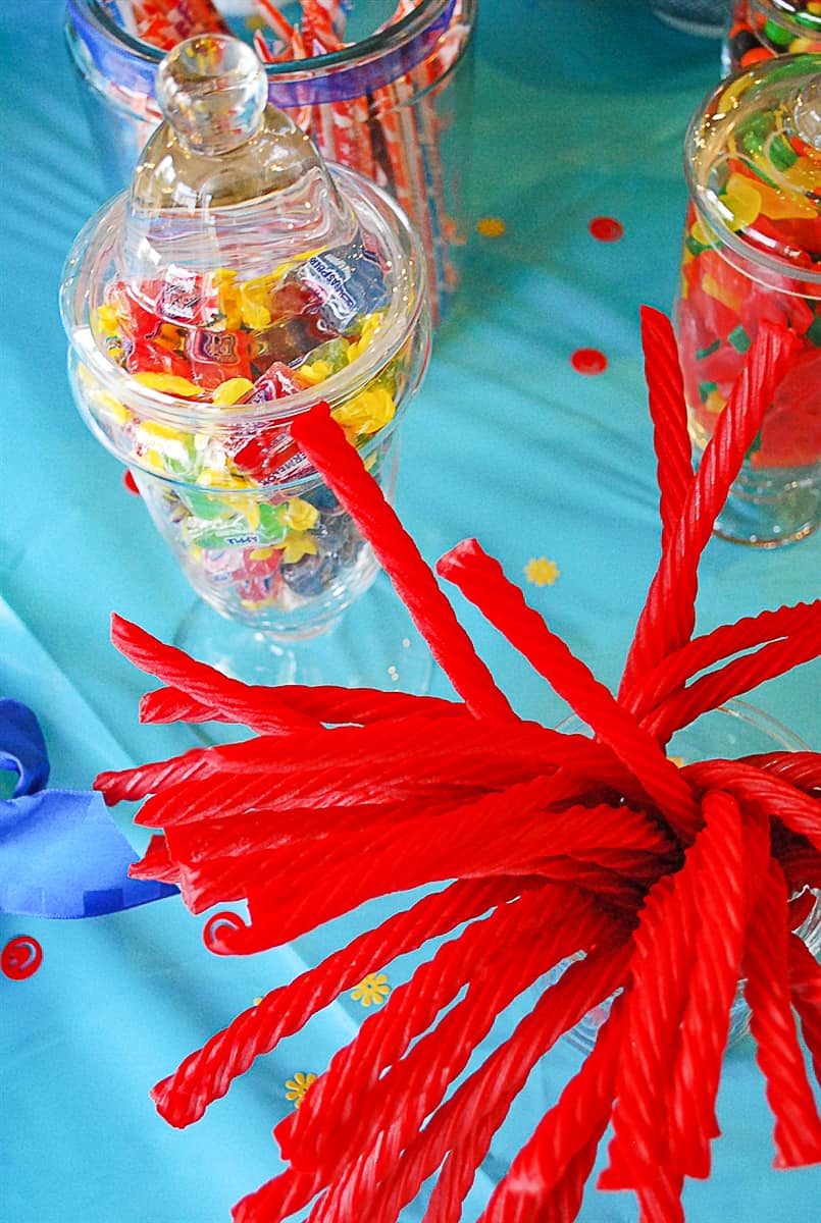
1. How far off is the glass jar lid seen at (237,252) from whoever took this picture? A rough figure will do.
I'd estimate 25 in.
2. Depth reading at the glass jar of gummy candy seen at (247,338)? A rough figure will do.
Close to 25 in.
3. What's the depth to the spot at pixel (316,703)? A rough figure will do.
Depth: 22 in.
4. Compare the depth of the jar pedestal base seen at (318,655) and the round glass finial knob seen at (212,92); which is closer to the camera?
Should be the round glass finial knob.
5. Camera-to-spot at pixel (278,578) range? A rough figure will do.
It's about 29 in away.
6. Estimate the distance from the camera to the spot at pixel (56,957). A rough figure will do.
Depth: 26 in.
